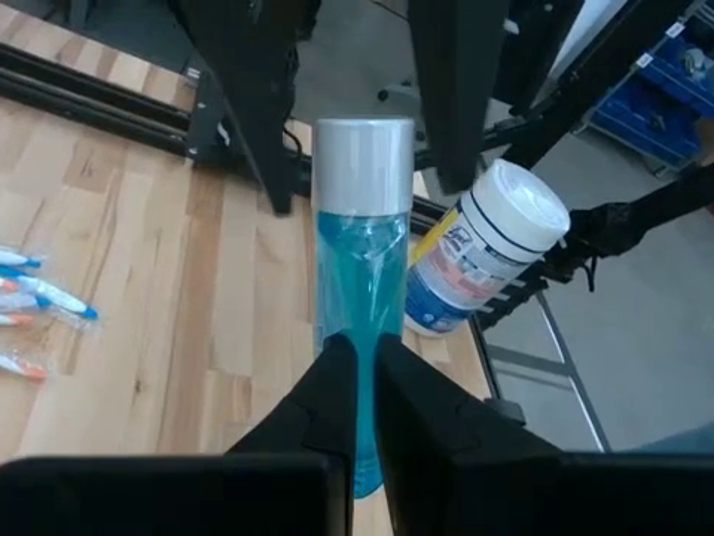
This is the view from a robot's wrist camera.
Operator: Of the silver cap at (362, 149) and point (229, 383), is the latter farther from the camera? Return a boolean.
Robot: True
Operator: Of point (310, 432) and point (455, 173), is the latter farther from the camera? Return a boolean.
Robot: True
Operator: Of point (133, 506) and point (698, 359), is the latter farther from the camera? Return a boolean.
Robot: True
Operator: Of point (14, 506) and point (702, 247), is the latter farther from the camera? Return a boolean.
Robot: True
Operator: Kindly provide the distance between the silver cap at (362, 149) and point (455, 173). [centimetres] Tell me briefly.
Robot: Approximately 2.2 cm.
Operator: Point (14, 506) is how far from point (698, 359)? [centimetres] Tell me briefly.
Robot: They're about 389.8 cm apart.
